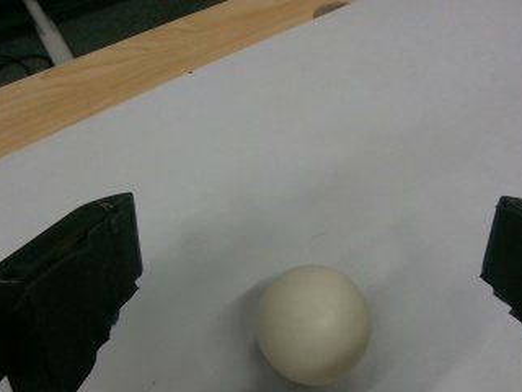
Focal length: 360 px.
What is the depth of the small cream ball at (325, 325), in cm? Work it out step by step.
True size ≈ 3.7 cm
Edges: (256, 325), (371, 325)
Size in pixels = 371 - 256 = 115 px
Depth = focal length · true size / size in pixels = 360 · 3.7 / 115 = 11.6 cm
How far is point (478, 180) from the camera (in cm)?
18.3
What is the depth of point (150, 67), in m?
0.269
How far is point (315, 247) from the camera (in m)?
0.162
